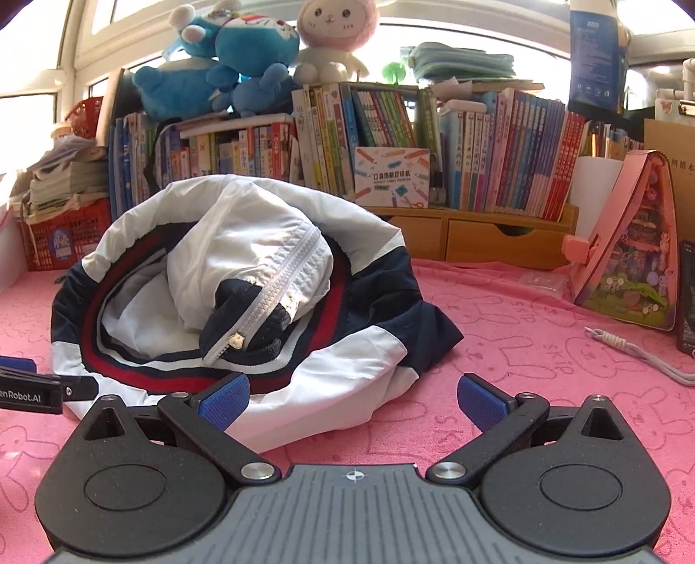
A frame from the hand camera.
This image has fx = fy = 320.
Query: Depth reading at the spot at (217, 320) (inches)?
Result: The depth is 8 inches.
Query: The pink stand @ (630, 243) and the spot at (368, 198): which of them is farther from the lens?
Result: I'd go with the spot at (368, 198).
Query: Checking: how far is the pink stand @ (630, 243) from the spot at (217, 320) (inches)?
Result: It's about 19 inches.
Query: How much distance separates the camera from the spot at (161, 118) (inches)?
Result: 18 inches.
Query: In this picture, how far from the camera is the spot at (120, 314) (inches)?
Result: It's roughly 11 inches from the lens.
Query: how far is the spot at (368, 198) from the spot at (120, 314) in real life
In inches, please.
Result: Close to 15 inches.
